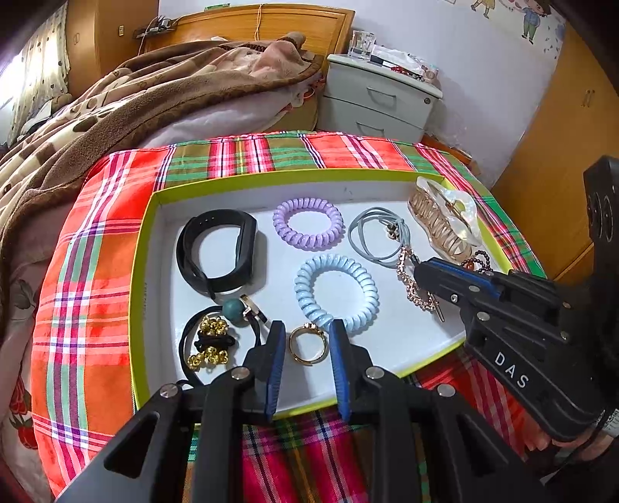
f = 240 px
**Question:** Which is further into the scene, the spot at pixel <166, 193> or the spot at pixel <356, 116>?
**Answer:** The spot at pixel <356, 116> is the farther one.

**Question:** Hey, which is nearer the camera, the spot at pixel <337, 106> or the spot at pixel <430, 319>?
**Answer:** Pretty sure it's the spot at pixel <430, 319>.

**Question:** If you measured straight from the spot at pixel <190, 274> to the spot at pixel <337, 106> with a ruler, what would you get?
**Answer:** approx 83.1 centimeters

**Question:** Report the depth value at the spot at pixel <190, 274>.
**Answer:** Approximately 12.8 centimeters.

**Question:** How far back from the lens is the spot at pixel <367, 226>?
**Answer:** That's 19.2 centimeters.

**Question:** Distance of the spot at pixel <207, 329> from the lens?
**Answer:** Depth: 11.4 centimeters.

**Question:** Estimate the true distance between the spot at pixel <166, 193> and the spot at pixel <430, 319>.
**Answer:** I get 21.1 centimeters.

**Question:** If you measured straight from the spot at pixel <207, 329> to the spot at pixel <356, 116> with a ruler, what would you get?
**Answer:** Somewhere around 85.5 centimeters.

